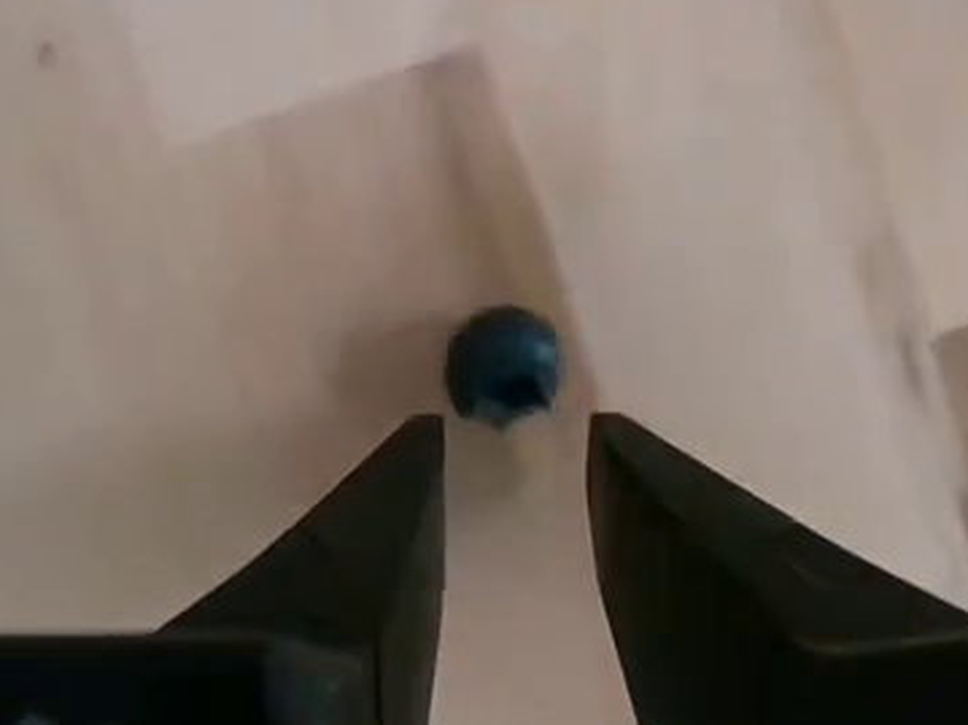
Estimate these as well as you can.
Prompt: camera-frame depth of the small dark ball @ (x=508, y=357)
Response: 10.9 cm

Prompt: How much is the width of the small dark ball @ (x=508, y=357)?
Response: 1.4 cm

